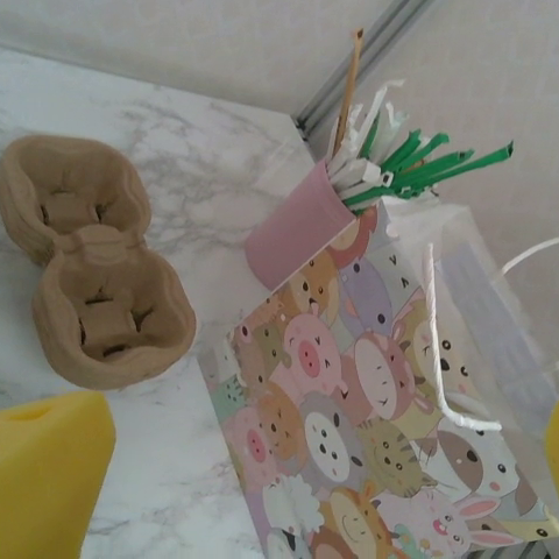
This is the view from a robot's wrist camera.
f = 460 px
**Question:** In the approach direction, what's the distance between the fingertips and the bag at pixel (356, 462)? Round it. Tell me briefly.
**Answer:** 14cm or so.

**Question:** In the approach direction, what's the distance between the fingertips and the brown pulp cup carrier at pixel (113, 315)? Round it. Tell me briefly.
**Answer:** 24cm or so.

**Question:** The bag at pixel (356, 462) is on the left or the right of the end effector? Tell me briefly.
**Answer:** Pretty sure it's right.

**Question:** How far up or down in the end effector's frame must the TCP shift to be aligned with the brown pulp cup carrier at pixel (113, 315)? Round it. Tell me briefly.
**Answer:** It's 14cm down in the gripper's frame.

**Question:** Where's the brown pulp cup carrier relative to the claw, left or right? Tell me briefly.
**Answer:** I'm going with left.

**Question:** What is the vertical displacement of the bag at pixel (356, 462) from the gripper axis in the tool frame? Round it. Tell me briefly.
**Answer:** A correction of 19cm down.

